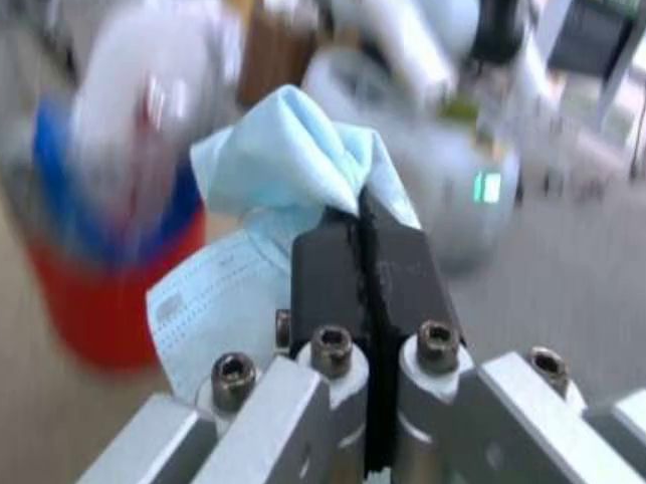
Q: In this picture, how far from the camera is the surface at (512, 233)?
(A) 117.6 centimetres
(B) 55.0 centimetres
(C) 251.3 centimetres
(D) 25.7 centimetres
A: (A)
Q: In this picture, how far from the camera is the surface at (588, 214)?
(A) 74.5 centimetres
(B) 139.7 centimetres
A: (B)
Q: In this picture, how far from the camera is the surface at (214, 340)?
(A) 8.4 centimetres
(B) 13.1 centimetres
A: (B)
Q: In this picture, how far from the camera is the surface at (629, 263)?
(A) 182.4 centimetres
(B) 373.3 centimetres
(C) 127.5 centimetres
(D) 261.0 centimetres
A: (C)
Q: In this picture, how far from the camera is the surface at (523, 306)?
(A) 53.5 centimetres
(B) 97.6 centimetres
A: (B)
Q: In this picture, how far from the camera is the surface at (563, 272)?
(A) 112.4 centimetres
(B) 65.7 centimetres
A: (A)
